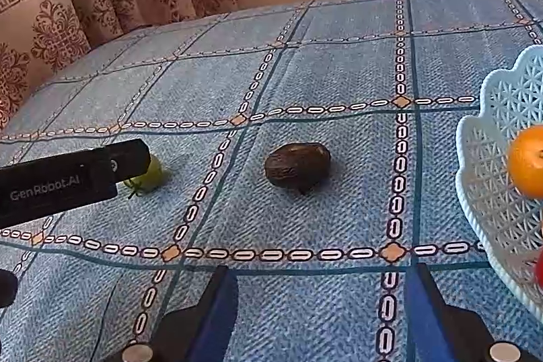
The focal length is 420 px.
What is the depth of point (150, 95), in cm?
37.8
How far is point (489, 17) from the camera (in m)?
0.38
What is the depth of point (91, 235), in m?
0.25
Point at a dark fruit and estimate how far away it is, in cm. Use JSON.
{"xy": [297, 165], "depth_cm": 23.2}
